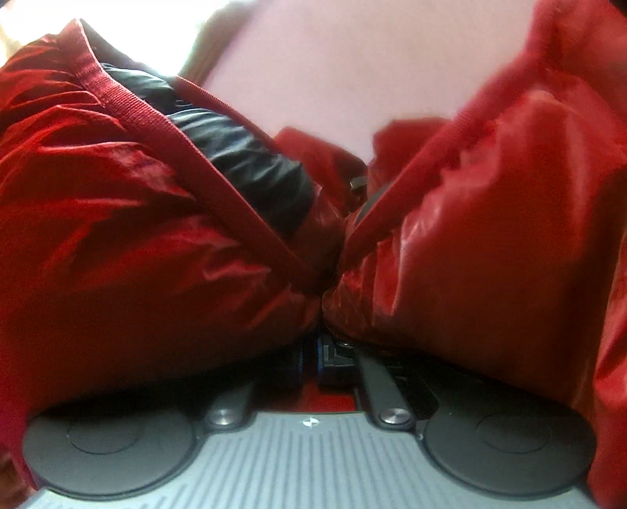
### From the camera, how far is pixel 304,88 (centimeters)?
35.8 cm

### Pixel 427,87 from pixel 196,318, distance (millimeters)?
354 mm

